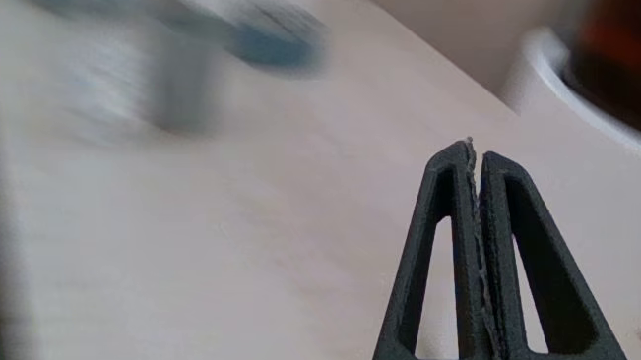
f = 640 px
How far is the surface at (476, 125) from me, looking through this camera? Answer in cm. 91.7 centimeters
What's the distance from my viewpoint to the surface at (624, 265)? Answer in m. 0.330 meters
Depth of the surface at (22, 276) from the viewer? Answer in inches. 20.0 inches
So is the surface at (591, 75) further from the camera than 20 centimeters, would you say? yes
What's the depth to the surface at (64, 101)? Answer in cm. 73.1 centimeters
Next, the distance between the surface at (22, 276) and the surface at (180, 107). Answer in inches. 10.2 inches
